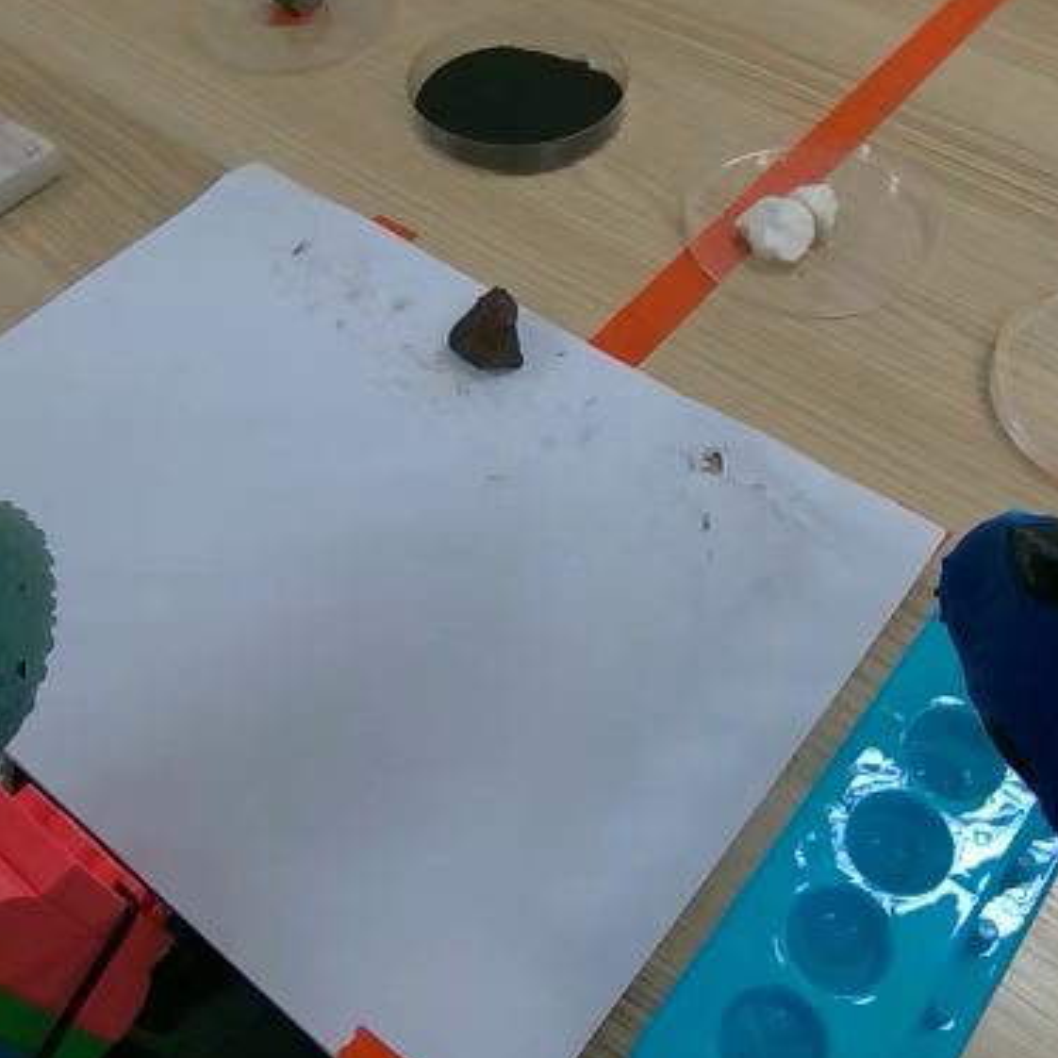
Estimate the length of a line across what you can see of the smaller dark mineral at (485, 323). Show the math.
Actual size ≈ 2.6 cm
Edge pixels: (485, 292), (485, 369)
Size in pixels = 369 − 292 = 77 px
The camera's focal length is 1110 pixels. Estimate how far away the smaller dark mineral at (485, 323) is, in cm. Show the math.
Distance from the camera = focal length × actual size / size in pixels = 1110 × 2.6 / 77 = 37.5 cm
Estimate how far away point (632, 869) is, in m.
0.274
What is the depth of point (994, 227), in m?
0.406
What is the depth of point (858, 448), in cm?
34.9
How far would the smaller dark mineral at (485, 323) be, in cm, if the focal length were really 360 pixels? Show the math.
Distance from the camera = focal length × actual size / size in pixels = 360 × 2.6 / 77 = 12.2 cm
